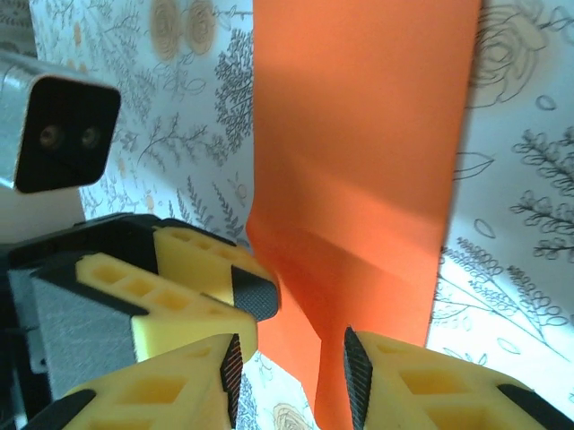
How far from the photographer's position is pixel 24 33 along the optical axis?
477 mm

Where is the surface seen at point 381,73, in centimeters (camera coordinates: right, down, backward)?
(3.1, -4.8, -11.8)

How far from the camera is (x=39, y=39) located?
1.389ft

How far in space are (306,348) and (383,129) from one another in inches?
4.23

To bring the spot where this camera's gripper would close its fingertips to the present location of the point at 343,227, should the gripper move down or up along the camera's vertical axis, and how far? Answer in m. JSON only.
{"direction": "up", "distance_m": 0.031}

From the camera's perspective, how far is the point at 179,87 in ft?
0.69

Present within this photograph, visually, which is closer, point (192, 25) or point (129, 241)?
point (129, 241)

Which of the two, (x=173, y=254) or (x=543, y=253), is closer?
(x=543, y=253)

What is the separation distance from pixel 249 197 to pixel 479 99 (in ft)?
0.38

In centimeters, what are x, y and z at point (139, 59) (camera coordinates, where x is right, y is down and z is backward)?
(-10.5, -10.9, -24.3)

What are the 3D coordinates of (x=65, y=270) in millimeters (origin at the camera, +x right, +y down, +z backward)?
(-72, 18, -112)

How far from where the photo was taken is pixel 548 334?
97 millimetres

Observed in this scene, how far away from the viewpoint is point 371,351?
0.250ft

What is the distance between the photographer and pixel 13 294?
11.1cm

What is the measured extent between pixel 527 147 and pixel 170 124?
0.20 metres

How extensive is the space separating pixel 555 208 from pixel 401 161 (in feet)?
0.15

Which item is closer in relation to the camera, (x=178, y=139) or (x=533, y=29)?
(x=533, y=29)

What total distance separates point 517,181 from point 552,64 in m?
0.03

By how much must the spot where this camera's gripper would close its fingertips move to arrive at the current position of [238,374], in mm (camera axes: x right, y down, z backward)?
(-15, 7, 0)

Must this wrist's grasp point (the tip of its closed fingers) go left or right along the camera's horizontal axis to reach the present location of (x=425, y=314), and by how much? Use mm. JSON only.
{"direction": "right", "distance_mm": 47}

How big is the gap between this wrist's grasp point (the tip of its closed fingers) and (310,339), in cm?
7.5

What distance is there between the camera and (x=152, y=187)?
27.0 cm

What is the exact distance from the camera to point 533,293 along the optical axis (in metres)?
0.10

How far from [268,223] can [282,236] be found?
11 mm

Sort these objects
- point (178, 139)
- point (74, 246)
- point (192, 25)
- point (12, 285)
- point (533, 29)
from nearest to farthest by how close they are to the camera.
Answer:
1. point (533, 29)
2. point (12, 285)
3. point (74, 246)
4. point (192, 25)
5. point (178, 139)

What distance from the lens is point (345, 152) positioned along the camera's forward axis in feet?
0.44

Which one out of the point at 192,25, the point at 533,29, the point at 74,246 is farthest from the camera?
the point at 192,25
